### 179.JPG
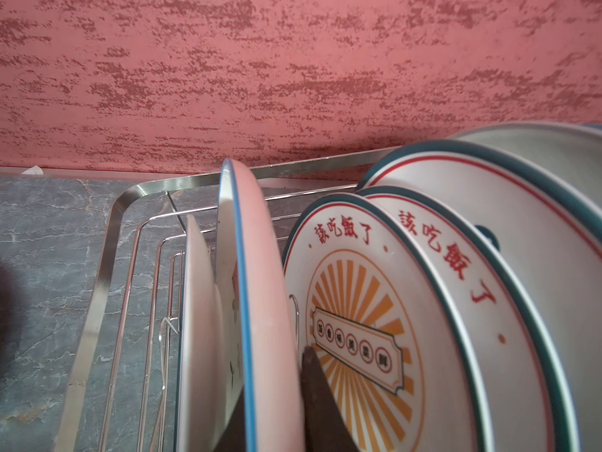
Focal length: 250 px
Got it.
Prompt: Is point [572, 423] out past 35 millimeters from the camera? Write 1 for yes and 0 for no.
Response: 1

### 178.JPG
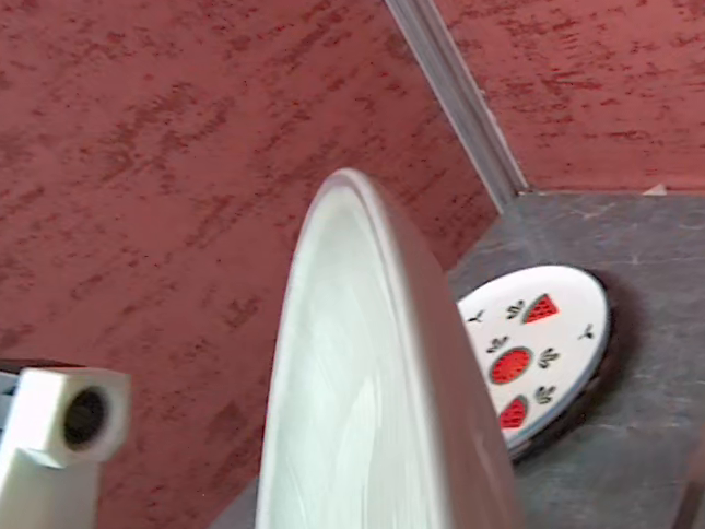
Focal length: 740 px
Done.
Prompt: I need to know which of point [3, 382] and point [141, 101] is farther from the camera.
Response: point [141, 101]

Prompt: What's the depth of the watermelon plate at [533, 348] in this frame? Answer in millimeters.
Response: 603 millimeters

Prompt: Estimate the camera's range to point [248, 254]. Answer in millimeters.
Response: 792 millimeters

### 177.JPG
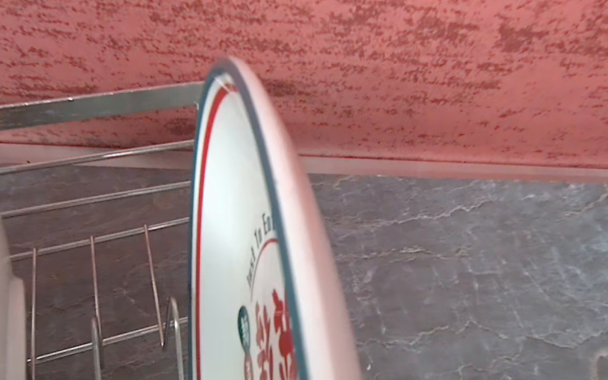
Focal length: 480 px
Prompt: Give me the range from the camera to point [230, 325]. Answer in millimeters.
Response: 188 millimeters

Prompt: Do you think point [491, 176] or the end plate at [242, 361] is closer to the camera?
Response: the end plate at [242, 361]

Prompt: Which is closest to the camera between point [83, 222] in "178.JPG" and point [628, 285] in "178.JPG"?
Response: point [628, 285] in "178.JPG"

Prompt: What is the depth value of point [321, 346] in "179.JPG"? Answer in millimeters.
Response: 190 millimeters

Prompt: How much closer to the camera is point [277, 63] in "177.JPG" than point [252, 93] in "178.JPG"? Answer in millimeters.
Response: 445 millimeters

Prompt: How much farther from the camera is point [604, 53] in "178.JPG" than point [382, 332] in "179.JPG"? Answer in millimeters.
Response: 543 millimeters

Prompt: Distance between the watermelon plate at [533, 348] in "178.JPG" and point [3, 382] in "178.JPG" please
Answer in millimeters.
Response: 406 millimeters

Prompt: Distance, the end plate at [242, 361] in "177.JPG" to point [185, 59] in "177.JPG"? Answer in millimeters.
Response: 214 millimeters

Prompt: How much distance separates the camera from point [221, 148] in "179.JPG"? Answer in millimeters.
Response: 329 millimeters

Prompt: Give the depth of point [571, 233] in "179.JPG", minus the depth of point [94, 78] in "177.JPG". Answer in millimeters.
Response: -258 millimeters

